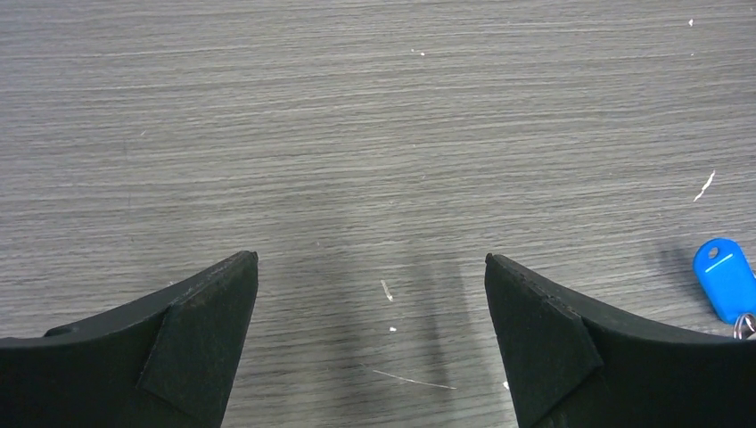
Question: In order to align with the blue tag, should the arm translate left or right?
Answer: right

Question: How much further along its pointing direction must the tool tip go to reach the level of the blue tag? (Unit: mm)
Answer: 11

